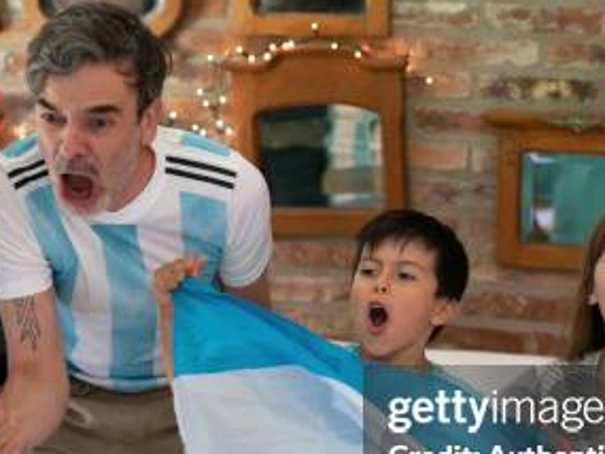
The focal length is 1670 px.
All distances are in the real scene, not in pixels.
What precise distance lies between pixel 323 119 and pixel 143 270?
204 cm

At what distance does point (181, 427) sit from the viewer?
2.09m

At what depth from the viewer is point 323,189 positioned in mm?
4209

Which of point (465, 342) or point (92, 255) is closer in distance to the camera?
point (92, 255)

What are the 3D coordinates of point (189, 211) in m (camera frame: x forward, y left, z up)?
(2.19, 0.15, 0.02)

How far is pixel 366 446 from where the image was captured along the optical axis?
2105mm

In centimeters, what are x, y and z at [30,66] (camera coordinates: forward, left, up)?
(214, 35, 21)

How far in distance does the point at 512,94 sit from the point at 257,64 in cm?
63

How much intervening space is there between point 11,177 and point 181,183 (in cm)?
22

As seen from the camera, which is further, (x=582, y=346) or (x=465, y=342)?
(x=465, y=342)

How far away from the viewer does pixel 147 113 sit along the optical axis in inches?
85.5

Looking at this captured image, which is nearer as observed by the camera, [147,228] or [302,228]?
[147,228]

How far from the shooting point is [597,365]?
2.23 metres

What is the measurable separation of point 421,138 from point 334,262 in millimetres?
381

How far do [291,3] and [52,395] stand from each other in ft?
7.30

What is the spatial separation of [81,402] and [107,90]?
1.44 ft

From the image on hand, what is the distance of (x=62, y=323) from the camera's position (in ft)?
7.40

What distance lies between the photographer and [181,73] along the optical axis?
4281 millimetres

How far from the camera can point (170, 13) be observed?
4200 mm

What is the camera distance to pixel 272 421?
83.5 inches

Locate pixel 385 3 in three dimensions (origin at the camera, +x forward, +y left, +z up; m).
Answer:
(4.10, -0.20, 0.55)
